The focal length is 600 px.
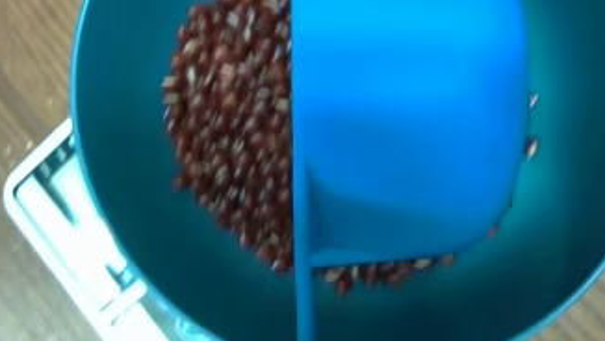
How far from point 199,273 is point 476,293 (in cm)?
9.2

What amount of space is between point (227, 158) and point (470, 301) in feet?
0.32

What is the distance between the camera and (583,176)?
187 millimetres

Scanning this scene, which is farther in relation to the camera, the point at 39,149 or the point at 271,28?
the point at 39,149

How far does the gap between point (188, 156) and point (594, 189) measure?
0.14 m

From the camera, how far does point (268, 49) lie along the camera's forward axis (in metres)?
0.22

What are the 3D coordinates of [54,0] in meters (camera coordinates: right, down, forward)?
(-0.117, -0.080, 0.290)

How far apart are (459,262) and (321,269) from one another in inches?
1.98

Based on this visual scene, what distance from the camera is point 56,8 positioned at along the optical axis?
0.951 ft

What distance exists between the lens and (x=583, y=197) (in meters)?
0.18

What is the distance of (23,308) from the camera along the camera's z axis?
288mm

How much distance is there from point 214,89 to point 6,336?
16.9cm

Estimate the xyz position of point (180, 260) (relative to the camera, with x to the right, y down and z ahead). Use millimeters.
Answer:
(-39, 29, 196)

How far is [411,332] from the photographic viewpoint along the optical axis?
18.9 cm

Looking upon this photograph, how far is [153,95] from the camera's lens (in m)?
0.21

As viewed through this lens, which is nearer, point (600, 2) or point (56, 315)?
point (600, 2)

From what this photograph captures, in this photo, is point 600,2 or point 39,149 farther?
point 39,149

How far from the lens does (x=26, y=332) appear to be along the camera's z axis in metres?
0.29

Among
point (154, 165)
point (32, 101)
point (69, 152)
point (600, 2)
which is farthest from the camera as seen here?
point (32, 101)

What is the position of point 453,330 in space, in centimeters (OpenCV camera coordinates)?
(4.6, 4.9, 18.1)

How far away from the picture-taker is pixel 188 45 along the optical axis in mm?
218

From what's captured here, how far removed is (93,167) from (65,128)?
3.90 inches

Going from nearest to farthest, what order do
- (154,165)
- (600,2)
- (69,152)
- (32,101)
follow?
(600,2) < (154,165) < (69,152) < (32,101)
